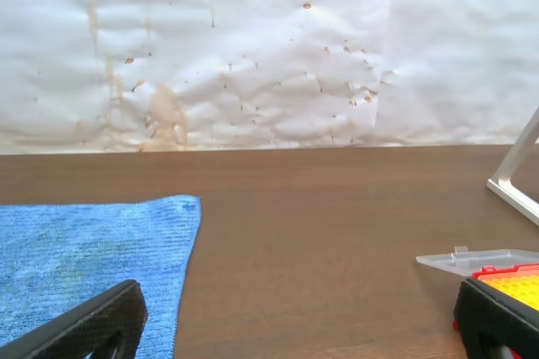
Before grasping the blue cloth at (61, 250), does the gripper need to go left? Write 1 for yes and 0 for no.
1

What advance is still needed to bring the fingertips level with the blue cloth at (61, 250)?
Still 19.0 cm.

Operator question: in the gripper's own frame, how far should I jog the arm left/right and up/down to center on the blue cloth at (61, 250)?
It's 26.4 cm to the left and 15.0 cm down in the gripper's frame.

